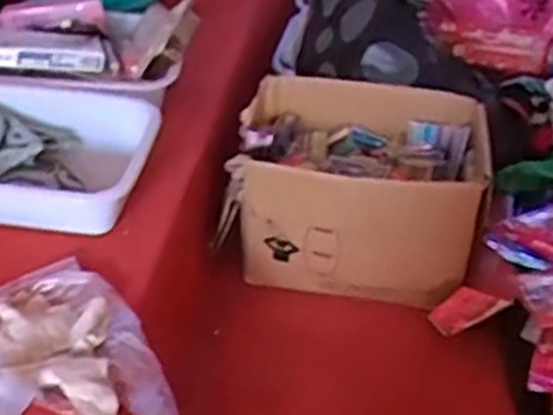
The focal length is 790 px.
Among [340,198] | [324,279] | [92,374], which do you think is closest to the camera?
[92,374]

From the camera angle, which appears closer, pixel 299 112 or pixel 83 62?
pixel 83 62

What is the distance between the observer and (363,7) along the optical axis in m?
1.097

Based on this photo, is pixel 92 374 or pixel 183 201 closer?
pixel 92 374

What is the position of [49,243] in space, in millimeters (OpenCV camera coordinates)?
(-255, 41, 880)

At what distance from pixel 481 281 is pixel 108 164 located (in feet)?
1.641

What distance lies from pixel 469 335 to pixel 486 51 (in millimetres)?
629

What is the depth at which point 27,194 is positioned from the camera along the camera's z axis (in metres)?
0.868

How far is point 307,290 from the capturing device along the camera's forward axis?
1095 millimetres

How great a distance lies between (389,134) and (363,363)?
32.6cm

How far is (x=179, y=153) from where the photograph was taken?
3.466 ft

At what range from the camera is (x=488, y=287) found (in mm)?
1025

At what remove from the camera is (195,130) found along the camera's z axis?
3.531 ft

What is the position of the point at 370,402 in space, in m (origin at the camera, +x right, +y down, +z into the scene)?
(0.119, 0.247, 1.019)

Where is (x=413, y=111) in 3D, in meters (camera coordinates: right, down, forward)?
(0.188, -0.133, 1.110)

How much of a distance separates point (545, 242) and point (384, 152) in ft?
0.804

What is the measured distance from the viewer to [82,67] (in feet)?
3.379

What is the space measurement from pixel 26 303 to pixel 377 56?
1.847 feet

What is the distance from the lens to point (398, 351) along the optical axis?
1030mm

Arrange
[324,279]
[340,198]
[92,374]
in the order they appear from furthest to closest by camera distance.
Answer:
[324,279] > [340,198] > [92,374]

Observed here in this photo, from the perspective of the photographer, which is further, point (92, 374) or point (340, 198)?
point (340, 198)

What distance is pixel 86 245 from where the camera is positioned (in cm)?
87.0

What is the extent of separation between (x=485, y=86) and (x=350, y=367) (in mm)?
525
